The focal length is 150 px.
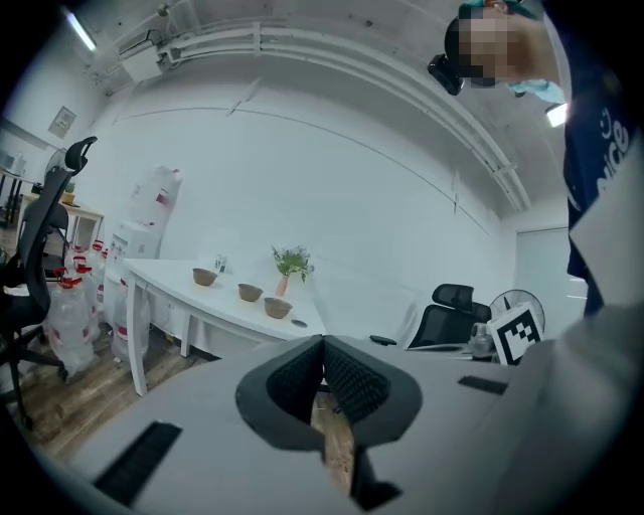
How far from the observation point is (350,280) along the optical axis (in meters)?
1.100

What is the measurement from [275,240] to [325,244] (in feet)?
1.169

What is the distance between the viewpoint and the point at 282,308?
21.19 inches

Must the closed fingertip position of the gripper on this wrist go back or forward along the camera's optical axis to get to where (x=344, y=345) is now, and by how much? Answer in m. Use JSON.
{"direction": "back", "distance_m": 0.020}

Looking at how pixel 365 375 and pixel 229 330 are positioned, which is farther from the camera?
pixel 229 330

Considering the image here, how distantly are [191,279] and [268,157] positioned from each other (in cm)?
103.2

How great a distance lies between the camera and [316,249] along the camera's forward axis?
3.512 ft

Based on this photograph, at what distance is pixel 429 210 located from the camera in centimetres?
125.0

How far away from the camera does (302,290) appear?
1.045m

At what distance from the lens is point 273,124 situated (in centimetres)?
105.2

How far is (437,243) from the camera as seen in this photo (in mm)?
1248

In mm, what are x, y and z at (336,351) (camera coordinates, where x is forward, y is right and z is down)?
(89, 10, 60)

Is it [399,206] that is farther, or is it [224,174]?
[399,206]

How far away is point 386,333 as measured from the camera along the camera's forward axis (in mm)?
1131

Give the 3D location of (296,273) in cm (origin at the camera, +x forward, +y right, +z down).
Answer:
(104.3, -17.3, 10.1)

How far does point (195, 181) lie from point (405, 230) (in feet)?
5.876

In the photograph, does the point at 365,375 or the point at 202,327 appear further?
the point at 202,327

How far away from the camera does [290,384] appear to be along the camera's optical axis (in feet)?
0.220

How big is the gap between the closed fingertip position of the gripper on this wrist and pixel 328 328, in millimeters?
1059

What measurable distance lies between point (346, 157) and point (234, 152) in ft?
3.065

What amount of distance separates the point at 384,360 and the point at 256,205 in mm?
1159

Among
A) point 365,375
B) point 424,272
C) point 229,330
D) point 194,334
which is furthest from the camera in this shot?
point 424,272

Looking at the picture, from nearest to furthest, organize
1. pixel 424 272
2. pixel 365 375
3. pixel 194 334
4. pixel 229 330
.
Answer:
pixel 365 375
pixel 229 330
pixel 194 334
pixel 424 272

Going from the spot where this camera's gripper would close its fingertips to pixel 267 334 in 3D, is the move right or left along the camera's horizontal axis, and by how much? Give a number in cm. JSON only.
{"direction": "left", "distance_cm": 17.7}

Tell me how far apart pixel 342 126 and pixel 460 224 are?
1616 millimetres

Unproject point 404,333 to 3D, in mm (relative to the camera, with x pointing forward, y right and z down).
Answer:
(1157, 726, 657)

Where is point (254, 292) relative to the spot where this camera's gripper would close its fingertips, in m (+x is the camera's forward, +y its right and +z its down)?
(0.492, -0.291, 0.088)
